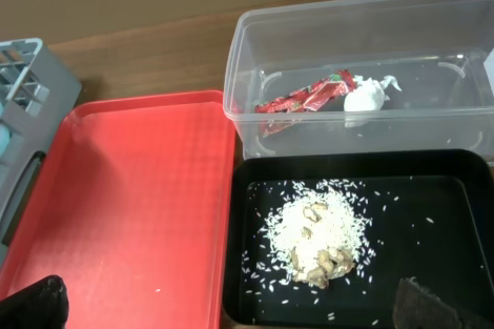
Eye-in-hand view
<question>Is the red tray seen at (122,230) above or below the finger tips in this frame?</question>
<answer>above</answer>
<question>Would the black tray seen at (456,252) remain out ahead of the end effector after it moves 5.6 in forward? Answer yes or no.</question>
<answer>yes</answer>
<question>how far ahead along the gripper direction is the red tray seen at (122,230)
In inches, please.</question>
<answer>11.7 in</answer>
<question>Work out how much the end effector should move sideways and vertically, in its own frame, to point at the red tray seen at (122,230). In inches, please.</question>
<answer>5.6 in left; 7.3 in down</answer>
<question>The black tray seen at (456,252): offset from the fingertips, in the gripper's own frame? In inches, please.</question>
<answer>9.0 in right; 5.9 in down; 8.2 in forward</answer>
